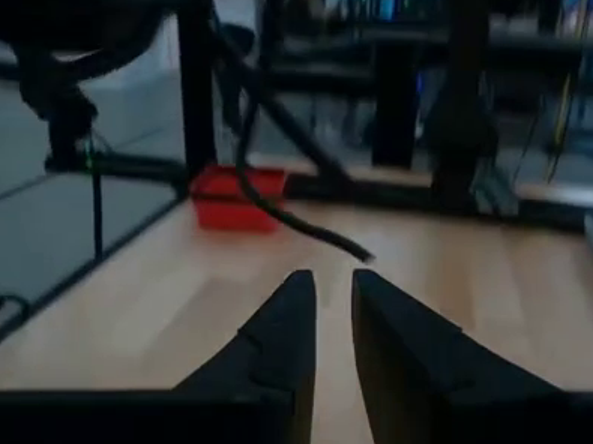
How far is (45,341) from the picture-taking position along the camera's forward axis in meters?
0.396

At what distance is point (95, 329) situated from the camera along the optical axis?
0.415 metres

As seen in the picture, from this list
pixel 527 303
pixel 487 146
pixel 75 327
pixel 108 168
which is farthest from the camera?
pixel 108 168

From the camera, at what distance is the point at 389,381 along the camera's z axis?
0.079m

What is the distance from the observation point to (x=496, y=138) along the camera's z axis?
59.7cm

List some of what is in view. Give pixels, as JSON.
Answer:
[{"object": "cord", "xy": [307, 227]}]

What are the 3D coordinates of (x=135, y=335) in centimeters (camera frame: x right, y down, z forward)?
(-13.4, 9.4, 40.8)

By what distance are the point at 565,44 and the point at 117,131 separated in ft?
10.745

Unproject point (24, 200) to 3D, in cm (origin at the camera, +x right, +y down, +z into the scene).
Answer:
(-143.0, -11.5, 254.2)

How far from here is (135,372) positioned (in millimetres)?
368

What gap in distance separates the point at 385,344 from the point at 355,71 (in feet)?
3.343

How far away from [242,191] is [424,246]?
23.6 centimetres

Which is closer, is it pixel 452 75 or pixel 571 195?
pixel 452 75

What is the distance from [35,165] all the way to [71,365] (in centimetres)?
302.6

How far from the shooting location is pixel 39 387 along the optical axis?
0.351 meters

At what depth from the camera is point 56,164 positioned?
782 mm

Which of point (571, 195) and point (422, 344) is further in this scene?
point (571, 195)

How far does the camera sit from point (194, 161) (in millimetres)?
713
